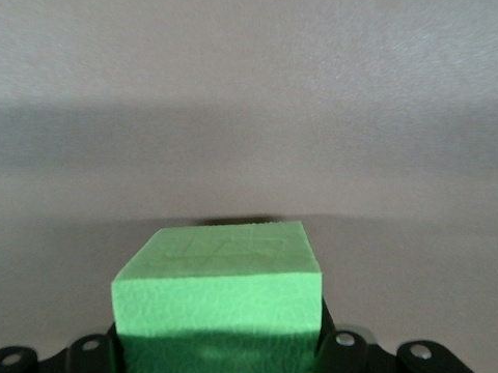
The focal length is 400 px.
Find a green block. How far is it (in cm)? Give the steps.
Location: (217, 306)
Edges: (114, 310), (321, 310)
Size in the image = 321 − 114 = 207 px
Real size ≈ 5.9 cm
Depth = focal length × real size / size in the image = 400 × 5.9 / 207 = 11.4 cm
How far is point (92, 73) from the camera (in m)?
0.182
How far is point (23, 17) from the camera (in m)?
0.178
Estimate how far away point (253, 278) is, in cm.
11.2
